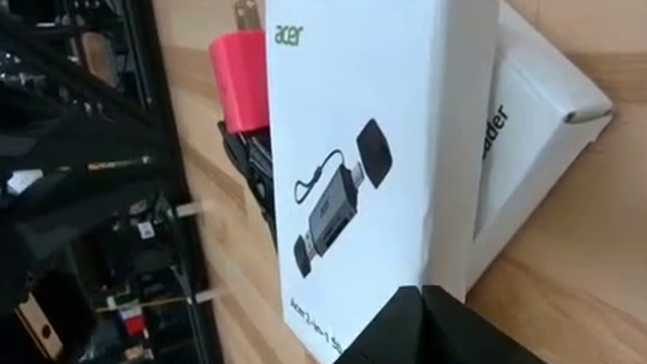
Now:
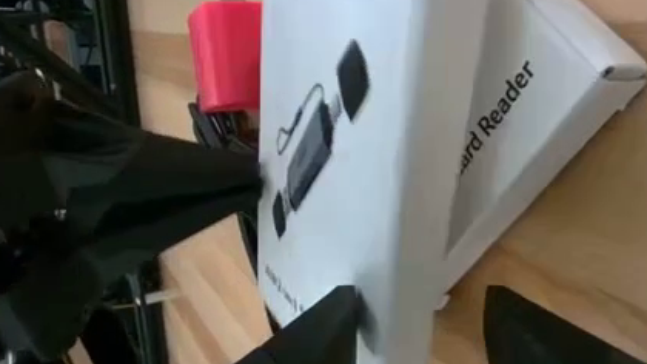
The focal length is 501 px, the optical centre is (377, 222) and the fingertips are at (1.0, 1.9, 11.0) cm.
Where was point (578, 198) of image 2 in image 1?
[568, 215]
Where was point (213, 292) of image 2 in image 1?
[256, 291]
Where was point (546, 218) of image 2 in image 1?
[543, 232]
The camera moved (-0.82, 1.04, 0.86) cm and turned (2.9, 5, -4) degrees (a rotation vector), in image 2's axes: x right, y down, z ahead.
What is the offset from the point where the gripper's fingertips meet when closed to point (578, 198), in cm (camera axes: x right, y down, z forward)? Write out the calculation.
Match in image 1: (568, 215)
Lens distortion: small
With the camera's turn undone = (568, 215) rotated by (-2.9, -5, 4) degrees = (519, 252)
Shift in x = 519 - 578 = -59 px
Pixels from centre = 519 - 377 = 142 px
Depth = (focal length × move right - pixels from centre × move ahead) / shift = (501 × (-0.82) - 142 × 0.86) / (-59) = (-410.82 - 122.12) / (-59) = -532.94 / (-59) = 9.0 cm
Right of the camera = (x - centre x) × depth / focal length = (578 - 377) × 9.0 / 501 = 3.6 cm
Down from the camera = (y - centre y) × depth / focal length = (198 - 222) × 9.0 / 501 = -0.4 cm
From the fingertips = (right, down, depth) - fingertips = (3.6, -0.4, 9.0) - (1.0, 1.9, 11.0) = (2.6, -2.3, -2.0) cm
Between the fingers? no
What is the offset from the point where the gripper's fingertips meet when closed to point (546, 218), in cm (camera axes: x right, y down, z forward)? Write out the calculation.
Match in image 1: (543, 232)
Lens distortion: small
With the camera's turn undone = (543, 232) rotated by (-2.9, -5, 4) degrees = (494, 267)
Shift in x = 494 - 546 = -52 px
Pixels from centre = 494 - 377 = 117 px
Depth = (focal length × move right - pixels from centre × move ahead) / shift = (501 × (-0.82) - 117 × 0.86) / (-52) = (-410.82 - 100.62) / (-52) = -511.44 / (-52) = 9.8 cm
Right of the camera = (x - centre x) × depth / focal length = (546 - 377) × 9.8 / 501 = 3.3 cm
Down from the camera = (y - centre y) × depth / focal length = (218 - 222) × 9.8 / 501 = -0.1 cm
From the fingertips = (right, down, depth) - fingertips = (3.3, -0.1, 9.8) - (1.0, 1.9, 11.0) = (2.3, -2.0, -1.2) cm
Between the fingers? no
